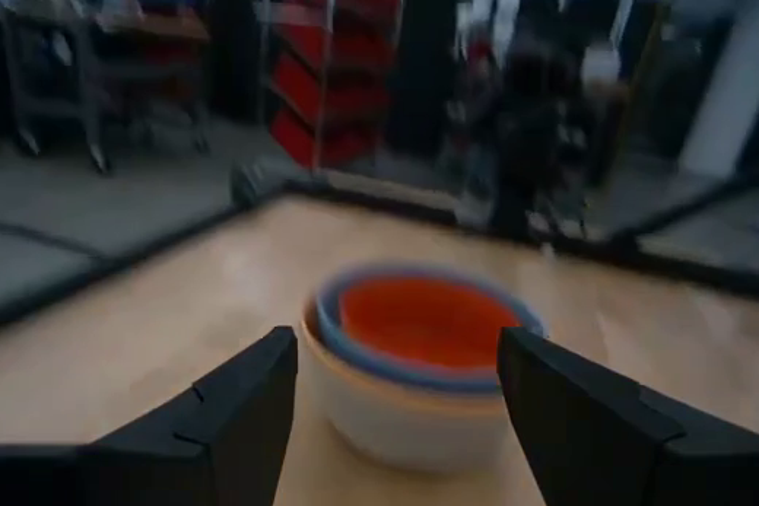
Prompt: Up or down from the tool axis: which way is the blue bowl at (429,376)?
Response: Go down.

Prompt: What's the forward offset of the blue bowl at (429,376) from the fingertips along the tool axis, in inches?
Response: 4.8 in ahead.

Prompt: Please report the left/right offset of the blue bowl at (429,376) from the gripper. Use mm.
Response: It's 27 mm to the right.

